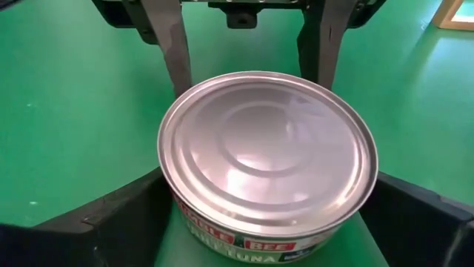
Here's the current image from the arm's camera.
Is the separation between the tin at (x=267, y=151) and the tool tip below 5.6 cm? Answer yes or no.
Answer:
Yes.
